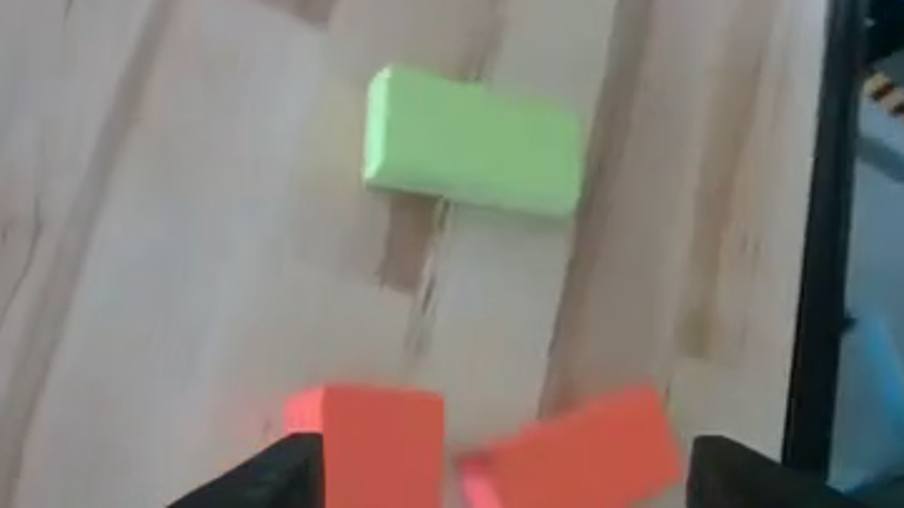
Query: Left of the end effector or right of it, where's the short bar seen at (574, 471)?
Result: Right, I think.
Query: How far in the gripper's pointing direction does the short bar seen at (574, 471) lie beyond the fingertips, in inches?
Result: It's 3.6in.
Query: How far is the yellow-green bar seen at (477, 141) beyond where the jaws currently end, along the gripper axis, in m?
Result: About 0.129m, forward only.
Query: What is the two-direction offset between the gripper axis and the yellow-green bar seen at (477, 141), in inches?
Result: Shift 0.1in left and 1.2in up.
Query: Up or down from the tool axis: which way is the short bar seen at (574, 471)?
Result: You'd move down.
